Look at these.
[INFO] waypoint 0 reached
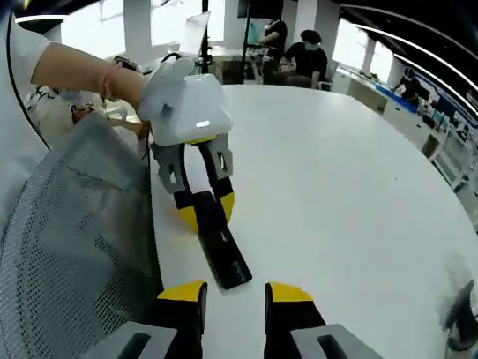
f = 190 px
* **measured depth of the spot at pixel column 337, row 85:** 244.6 cm
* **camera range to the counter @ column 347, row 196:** 32.3 cm
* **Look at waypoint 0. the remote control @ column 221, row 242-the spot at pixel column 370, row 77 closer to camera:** The remote control @ column 221, row 242
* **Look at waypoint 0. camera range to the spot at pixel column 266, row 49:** 186.6 cm
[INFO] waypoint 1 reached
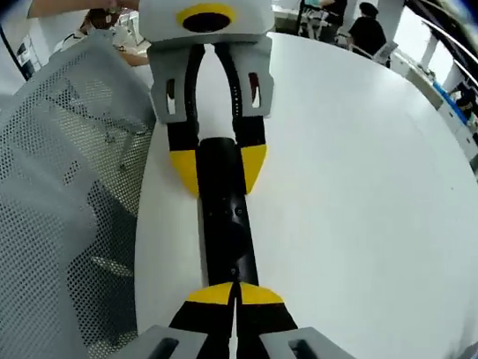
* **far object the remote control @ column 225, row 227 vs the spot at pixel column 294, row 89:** The spot at pixel column 294, row 89
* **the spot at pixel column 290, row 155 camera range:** 20.3 cm
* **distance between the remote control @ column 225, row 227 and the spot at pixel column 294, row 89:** 26.1 cm
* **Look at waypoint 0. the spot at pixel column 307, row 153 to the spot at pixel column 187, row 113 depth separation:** 27.7 cm
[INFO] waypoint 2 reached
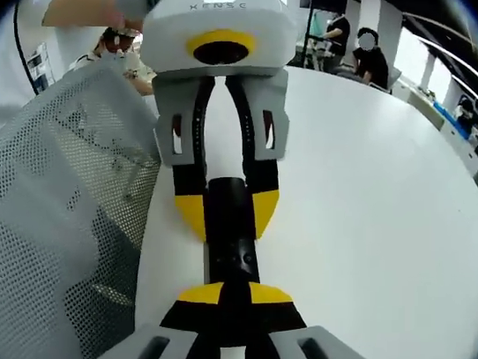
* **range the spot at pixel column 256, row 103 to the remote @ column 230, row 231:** 9.8 cm
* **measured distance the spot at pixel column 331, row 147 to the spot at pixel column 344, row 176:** 6.2 cm
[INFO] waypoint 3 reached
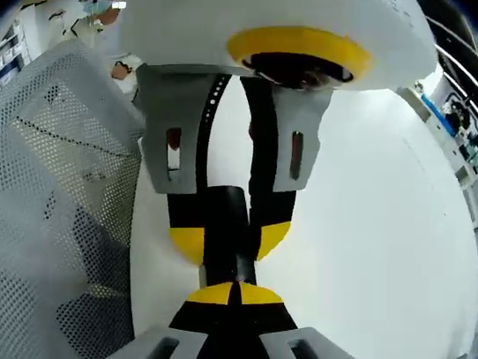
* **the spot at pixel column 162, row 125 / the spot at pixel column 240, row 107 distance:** 19.7 cm
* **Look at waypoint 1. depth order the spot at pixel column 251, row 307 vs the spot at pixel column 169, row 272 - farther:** The spot at pixel column 169, row 272
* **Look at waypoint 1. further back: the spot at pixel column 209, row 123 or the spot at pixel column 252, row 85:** The spot at pixel column 209, row 123
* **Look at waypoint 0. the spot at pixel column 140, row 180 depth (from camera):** 30.6 cm
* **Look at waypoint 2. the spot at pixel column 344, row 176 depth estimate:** 21.4 cm
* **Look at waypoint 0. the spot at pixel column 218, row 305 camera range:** 17.7 cm
